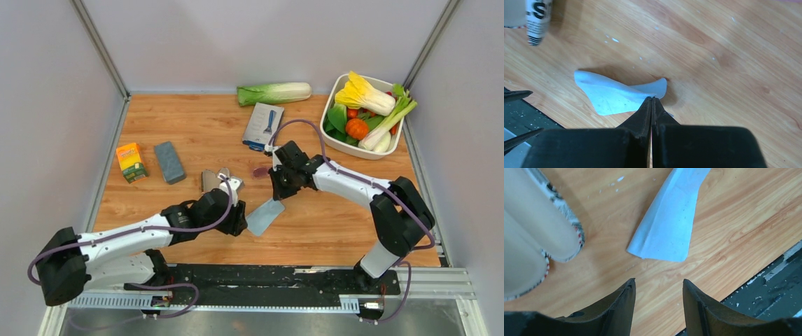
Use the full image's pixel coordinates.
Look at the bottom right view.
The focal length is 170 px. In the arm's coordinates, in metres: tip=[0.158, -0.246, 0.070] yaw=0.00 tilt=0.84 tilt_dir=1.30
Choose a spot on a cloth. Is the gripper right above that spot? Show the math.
Cloth: at (669, 226)
Going straight down, the gripper lands at: (644, 271)
Gap right in the image ~ 0.032 m
Gap up in the image ~ 0.058 m
Image right, in the arm's axes = (cos(yaw), sin(yaw)) = (cos(0.00), sin(0.00)) = (1.000, 0.000)
Image up, in the arm's axes = (-sin(yaw), cos(yaw)) = (0.000, 1.000)
Move = gap right * image right + gap up * image up = 0.032 * (1.000, 0.000) + 0.058 * (0.000, 1.000) = (0.032, 0.058) m
Goal = tip + move = (0.158, -0.246) + (0.032, 0.058) = (0.190, -0.188) m
Length of the move = sqrt(0.032**2 + 0.058**2) = 0.066 m
Lined up (within 0.02 m)? 0.066 >= 0.02, so no
